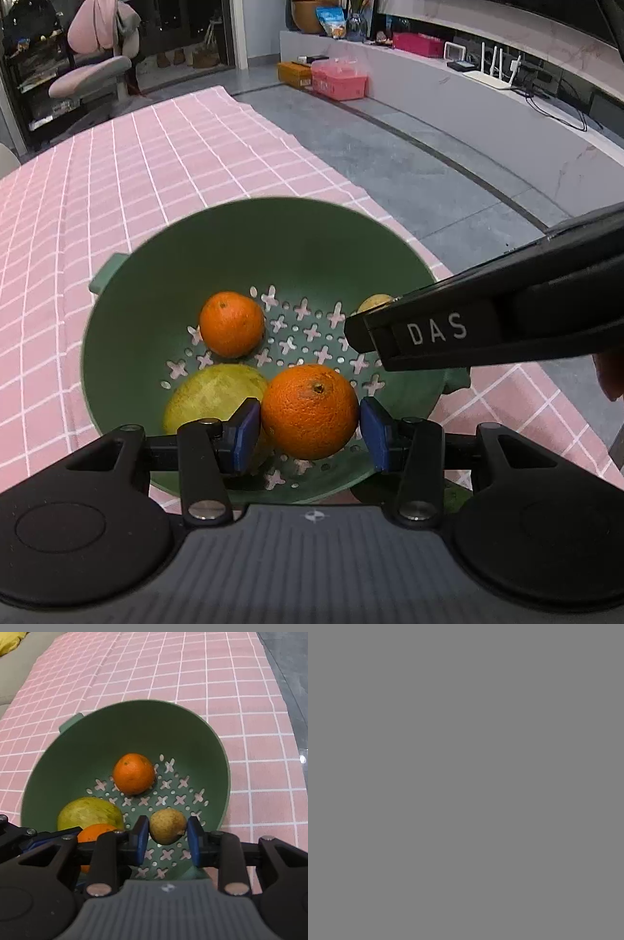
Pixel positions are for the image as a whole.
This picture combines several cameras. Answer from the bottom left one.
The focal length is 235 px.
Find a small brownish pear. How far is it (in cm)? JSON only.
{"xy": [167, 826], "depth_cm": 13.4}
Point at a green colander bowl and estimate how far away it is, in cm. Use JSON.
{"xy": [140, 718], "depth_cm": 24.7}
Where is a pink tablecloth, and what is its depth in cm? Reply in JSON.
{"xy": [172, 658], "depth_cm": 41.9}
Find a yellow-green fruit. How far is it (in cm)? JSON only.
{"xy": [88, 813], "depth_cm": 20.0}
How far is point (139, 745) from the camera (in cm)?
27.1
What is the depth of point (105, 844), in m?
0.087
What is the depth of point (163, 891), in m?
0.054
